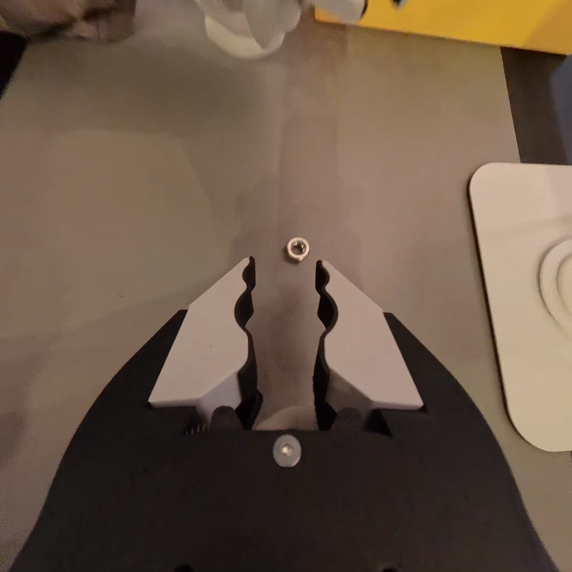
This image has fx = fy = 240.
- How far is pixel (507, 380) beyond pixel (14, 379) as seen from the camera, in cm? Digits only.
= 2.3
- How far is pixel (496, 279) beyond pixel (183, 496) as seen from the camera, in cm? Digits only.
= 14.6
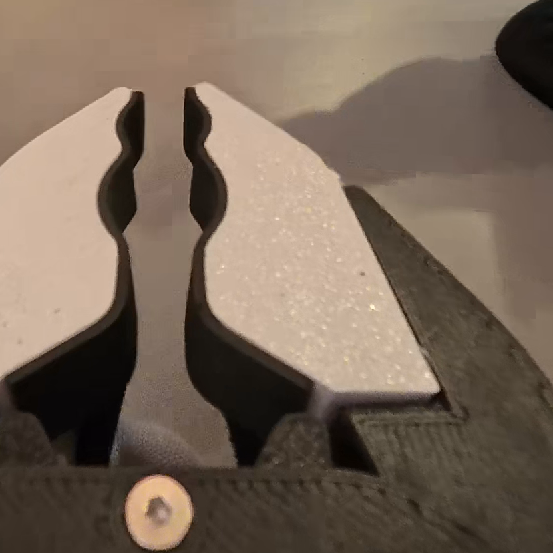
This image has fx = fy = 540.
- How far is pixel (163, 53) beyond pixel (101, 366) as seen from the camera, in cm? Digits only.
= 19.7
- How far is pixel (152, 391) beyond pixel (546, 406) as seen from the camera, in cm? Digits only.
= 11.8
